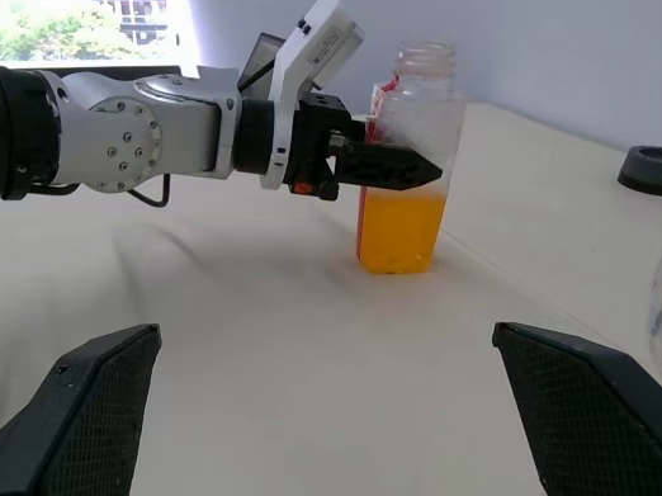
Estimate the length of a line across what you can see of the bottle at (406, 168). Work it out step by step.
Actual span: about 16.6 cm
Edges: (387, 273), (430, 41)
Apparent span = sqrt((430 - 387)^2 + (273 - 41)^2) = 236 px
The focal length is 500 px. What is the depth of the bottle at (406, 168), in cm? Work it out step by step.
Distance from the camera = focal length * actual span / apparent span = 500 * 16.6 / 236 = 35.2 cm
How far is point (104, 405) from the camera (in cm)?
7.3
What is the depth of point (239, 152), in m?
0.330
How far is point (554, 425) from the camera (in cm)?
8.2
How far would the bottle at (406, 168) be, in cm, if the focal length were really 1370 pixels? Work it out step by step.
Distance from the camera = focal length * actual span / apparent span = 1370 * 16.6 / 236 = 96.4 cm
